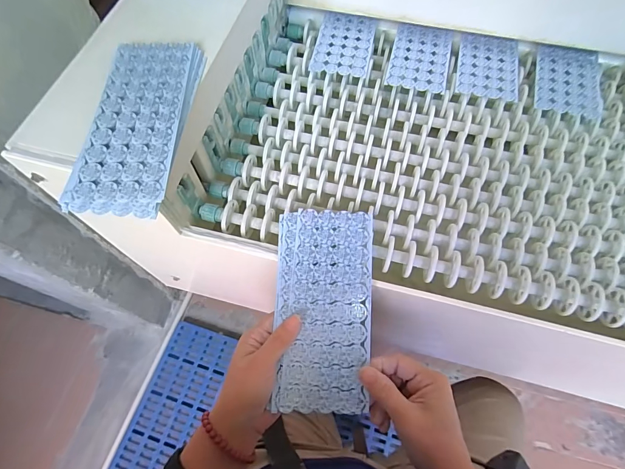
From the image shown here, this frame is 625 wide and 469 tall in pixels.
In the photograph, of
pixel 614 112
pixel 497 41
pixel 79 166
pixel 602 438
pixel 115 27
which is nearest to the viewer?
pixel 79 166

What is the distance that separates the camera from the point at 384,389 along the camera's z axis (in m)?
0.316

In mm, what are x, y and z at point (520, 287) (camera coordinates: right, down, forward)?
(225, 57, 384)

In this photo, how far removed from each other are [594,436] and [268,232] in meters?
1.359

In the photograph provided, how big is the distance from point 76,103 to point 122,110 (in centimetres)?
8.7

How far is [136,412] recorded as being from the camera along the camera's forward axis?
1163 mm

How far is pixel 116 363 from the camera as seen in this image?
1249 mm

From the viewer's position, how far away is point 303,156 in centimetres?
45.5

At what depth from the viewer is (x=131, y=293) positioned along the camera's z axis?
3.425ft

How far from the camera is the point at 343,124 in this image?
48.7 cm

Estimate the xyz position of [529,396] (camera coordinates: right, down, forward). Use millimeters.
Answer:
(720, 538, 1182)

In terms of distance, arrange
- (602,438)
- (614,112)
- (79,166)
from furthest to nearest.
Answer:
(602,438) > (614,112) > (79,166)

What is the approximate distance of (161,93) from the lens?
356mm

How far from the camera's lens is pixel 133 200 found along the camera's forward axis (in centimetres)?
30.3

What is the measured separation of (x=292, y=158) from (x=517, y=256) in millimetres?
293

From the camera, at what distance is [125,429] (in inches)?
45.07

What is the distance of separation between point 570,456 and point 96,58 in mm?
1559

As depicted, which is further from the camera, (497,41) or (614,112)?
(497,41)

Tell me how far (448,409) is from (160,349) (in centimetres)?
115.8

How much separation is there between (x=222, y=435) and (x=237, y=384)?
46 mm

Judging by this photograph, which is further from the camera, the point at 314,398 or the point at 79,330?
the point at 79,330

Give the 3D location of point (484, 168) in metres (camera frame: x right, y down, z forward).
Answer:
(0.212, -0.081, 0.440)

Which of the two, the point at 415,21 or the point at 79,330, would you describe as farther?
the point at 79,330
